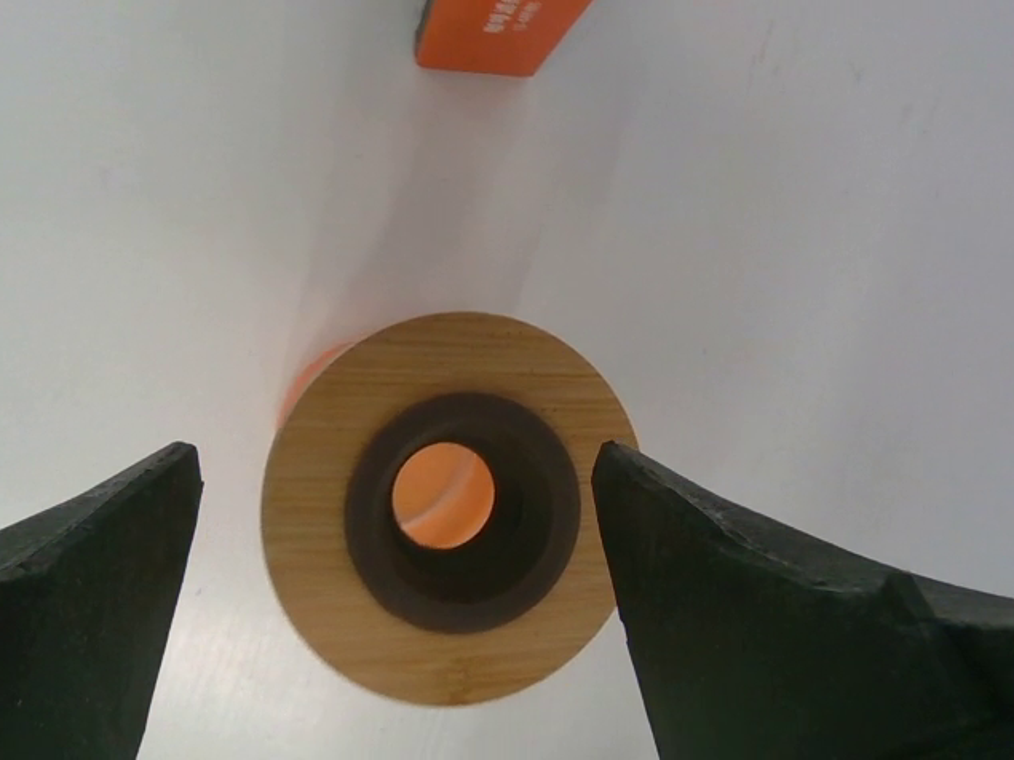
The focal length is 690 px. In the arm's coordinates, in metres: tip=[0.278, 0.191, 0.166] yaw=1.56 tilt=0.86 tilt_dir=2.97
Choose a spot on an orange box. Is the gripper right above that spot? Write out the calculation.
Orange box: pixel (486, 32)
Where the gripper would land: (384, 442)
Offset right in the image ≈ 0.055 m
Offset up in the image ≈ 0.144 m
Image right, in the arm's axes = (cos(yaw), sin(yaw)) = (cos(1.56), sin(1.56)) = (0.011, 1.000)
Image up, in the arm's axes = (-sin(yaw), cos(yaw)) = (-1.000, 0.011)
Move = offset right * image right + offset up * image up = 0.055 * (0.011, 1.000) + 0.144 * (-1.000, 0.011) = (-0.143, 0.057) m
Goal = tip + move = (0.278, 0.191) + (-0.143, 0.057) = (0.135, 0.248) m
Distance to move = sqrt((-0.143)^2 + 0.057^2) = 0.154 m
Lined up (within 0.02 m)? 0.154 >= 0.02, so no
